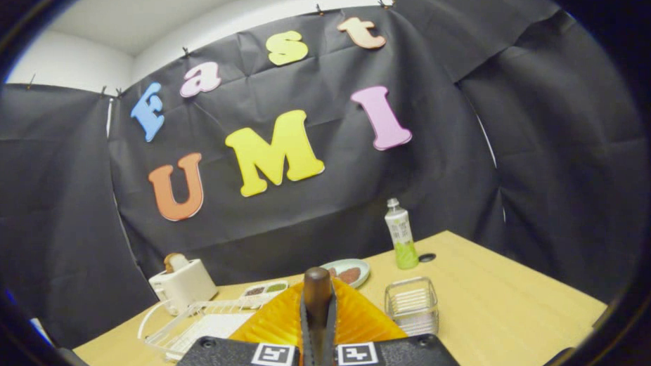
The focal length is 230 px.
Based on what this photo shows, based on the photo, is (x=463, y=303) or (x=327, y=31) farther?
(x=327, y=31)

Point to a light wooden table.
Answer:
[495,313]

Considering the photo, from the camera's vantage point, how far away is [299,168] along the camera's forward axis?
872 millimetres

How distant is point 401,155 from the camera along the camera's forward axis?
855 millimetres

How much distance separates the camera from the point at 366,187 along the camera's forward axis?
0.847 m

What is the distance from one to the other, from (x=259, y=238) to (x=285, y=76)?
80.1 cm

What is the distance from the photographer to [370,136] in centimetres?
86.4

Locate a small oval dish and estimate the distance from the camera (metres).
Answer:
(351, 272), 0.614 metres

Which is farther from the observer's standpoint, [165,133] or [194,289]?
[165,133]

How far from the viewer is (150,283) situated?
45.6 cm

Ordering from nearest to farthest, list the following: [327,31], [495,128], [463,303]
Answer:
[463,303]
[495,128]
[327,31]

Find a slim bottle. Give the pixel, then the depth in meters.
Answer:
(399, 235), 0.539 meters

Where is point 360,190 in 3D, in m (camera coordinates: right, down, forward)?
(0.131, 0.033, 0.847)

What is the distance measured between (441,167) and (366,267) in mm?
555

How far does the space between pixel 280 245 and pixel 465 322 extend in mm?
727

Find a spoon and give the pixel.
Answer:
(317, 293)

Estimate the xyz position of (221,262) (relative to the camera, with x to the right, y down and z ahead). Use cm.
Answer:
(-44.5, 38.6, 83.8)

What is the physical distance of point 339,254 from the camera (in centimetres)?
82.8

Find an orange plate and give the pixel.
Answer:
[348,321]

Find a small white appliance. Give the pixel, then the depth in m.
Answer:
(183,284), 0.515 m

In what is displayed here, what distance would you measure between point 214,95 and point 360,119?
2.178 ft

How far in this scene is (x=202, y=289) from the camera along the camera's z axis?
0.586 metres

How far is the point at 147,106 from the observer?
85.1cm
